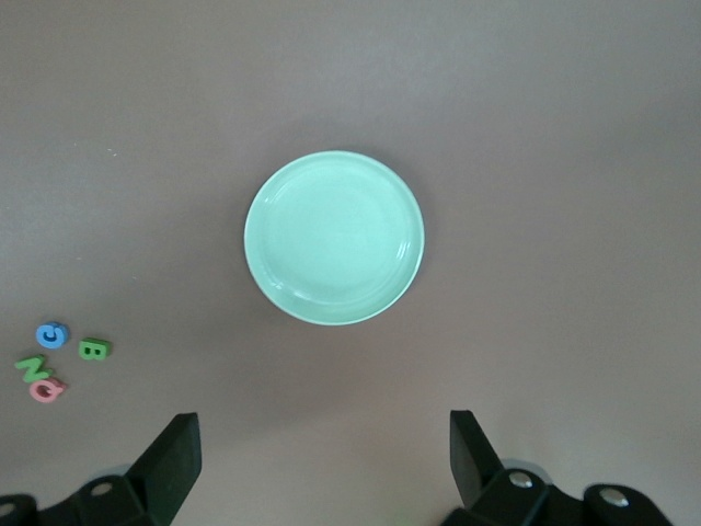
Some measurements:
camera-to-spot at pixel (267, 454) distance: 0.58 m
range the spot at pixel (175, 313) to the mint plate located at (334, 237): 0.21 m
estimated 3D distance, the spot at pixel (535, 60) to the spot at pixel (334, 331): 0.38 m
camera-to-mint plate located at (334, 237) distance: 0.49 m
